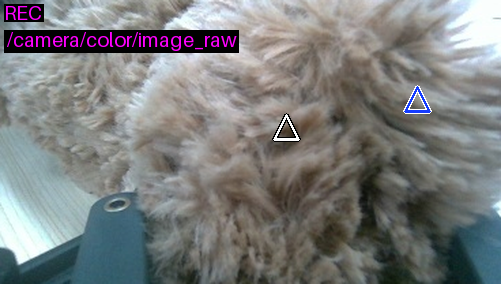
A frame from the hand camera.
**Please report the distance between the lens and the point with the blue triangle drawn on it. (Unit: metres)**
About 0.061m.

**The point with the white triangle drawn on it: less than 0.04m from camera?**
No.

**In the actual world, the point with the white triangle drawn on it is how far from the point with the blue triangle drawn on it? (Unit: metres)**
About 0.027m.

